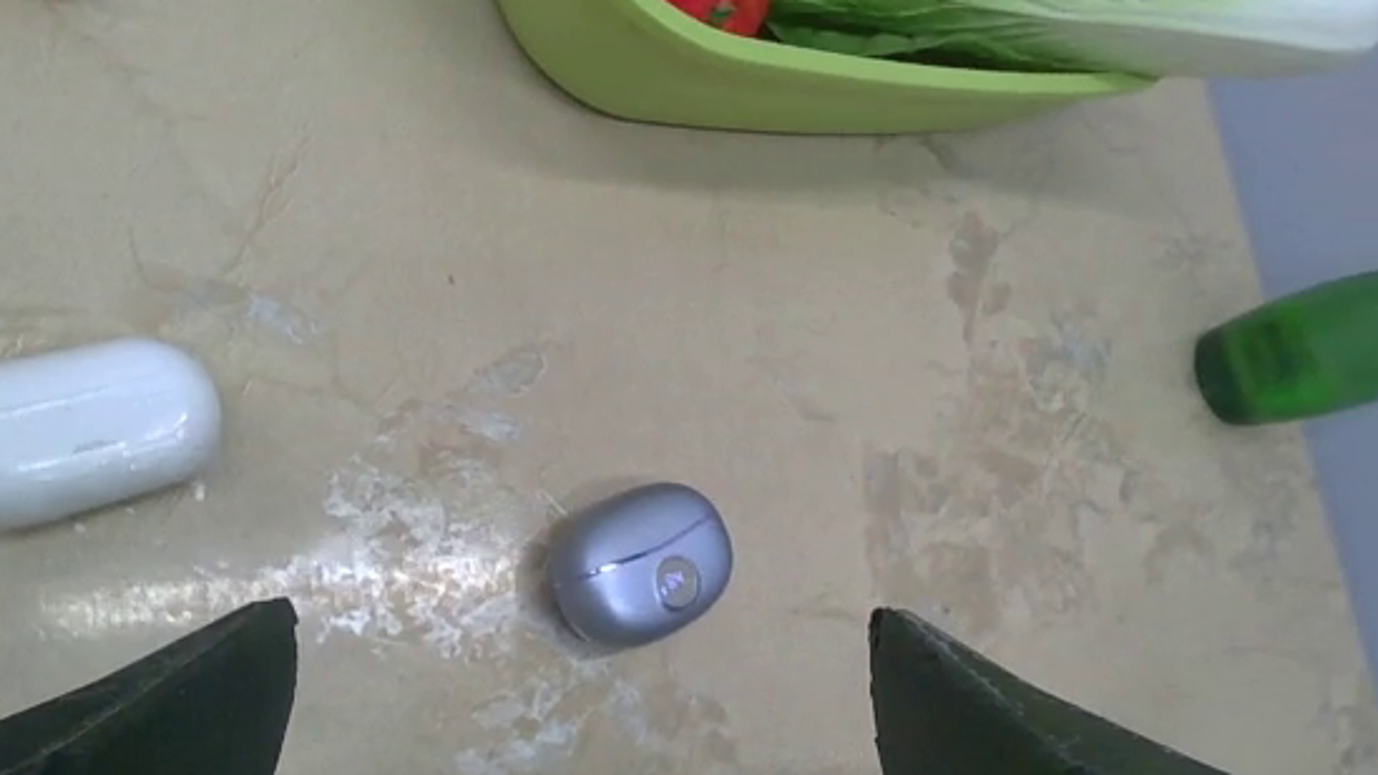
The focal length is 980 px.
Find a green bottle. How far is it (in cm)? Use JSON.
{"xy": [1328, 348], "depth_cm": 49.7}
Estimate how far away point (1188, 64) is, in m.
0.415
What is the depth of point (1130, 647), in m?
0.468
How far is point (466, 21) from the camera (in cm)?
35.1
